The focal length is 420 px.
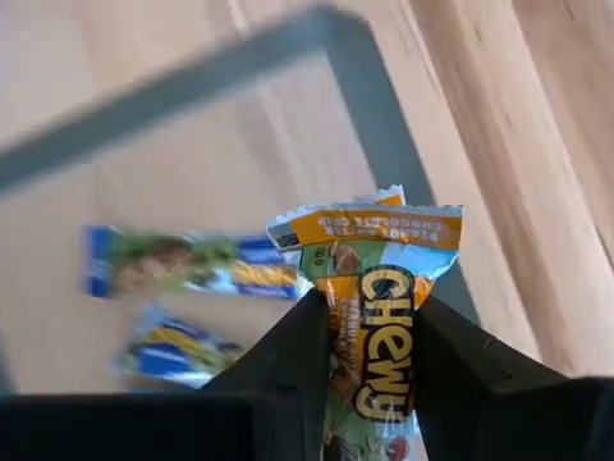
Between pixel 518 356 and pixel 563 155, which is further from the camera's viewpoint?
pixel 563 155

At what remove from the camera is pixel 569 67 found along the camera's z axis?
0.192m

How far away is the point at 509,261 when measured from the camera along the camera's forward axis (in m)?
0.200

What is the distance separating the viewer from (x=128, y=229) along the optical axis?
23.9 centimetres

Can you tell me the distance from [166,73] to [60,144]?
3.01 inches

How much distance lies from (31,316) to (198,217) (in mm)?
124

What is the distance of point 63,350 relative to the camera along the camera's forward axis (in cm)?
25.0

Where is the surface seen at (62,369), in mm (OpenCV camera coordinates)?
(-146, 83, 251)

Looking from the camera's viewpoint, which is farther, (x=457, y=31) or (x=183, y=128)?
(x=183, y=128)

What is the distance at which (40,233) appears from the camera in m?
0.250

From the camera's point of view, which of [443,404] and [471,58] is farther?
[471,58]

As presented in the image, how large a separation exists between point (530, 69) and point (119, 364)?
10.58 inches

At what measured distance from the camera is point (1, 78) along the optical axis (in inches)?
9.90

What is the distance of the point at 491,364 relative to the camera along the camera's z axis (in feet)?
0.208

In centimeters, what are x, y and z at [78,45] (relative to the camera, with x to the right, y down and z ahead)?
(-13.1, -10.6, 24.1)

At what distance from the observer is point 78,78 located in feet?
0.794

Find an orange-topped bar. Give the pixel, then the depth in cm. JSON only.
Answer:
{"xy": [371, 336], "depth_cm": 8.8}

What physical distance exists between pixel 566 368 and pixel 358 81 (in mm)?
176
